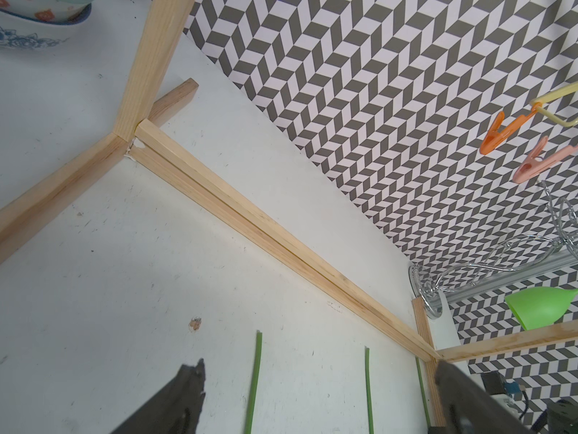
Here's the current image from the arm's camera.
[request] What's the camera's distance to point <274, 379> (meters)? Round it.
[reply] ~0.25 m
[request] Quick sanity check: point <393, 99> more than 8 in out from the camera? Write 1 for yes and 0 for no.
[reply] 1
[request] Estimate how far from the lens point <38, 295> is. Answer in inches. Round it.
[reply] ~7 in
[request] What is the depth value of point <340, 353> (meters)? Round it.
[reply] ~0.33 m
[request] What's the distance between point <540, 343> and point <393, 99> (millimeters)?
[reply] ~450 mm
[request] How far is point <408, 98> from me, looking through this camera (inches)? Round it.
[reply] ~17 in
